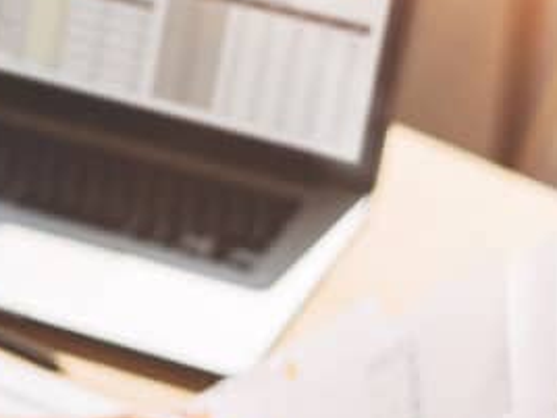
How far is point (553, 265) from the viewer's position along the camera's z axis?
1.09 meters

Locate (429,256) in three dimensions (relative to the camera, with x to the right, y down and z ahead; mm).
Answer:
(141, 45, 1376)

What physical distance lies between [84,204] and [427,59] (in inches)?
41.9

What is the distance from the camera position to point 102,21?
1.42 m

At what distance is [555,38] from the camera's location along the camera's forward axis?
2.87 metres

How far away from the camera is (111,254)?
132cm

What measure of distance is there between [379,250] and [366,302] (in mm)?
197

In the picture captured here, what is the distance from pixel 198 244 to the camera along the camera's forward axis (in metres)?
1.34

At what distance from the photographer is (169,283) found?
1295mm

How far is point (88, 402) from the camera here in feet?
3.88

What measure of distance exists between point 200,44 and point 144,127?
0.10 metres

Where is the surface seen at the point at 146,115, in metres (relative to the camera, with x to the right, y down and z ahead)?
(-0.13, -0.09, 1.43)

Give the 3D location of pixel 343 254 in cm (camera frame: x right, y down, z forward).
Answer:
(6, 4, 137)

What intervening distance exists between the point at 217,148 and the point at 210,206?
0.07 m

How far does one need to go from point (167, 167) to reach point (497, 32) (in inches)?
38.6

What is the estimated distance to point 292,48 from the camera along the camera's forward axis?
138cm

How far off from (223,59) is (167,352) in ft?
1.07

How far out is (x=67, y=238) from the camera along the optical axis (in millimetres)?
1334
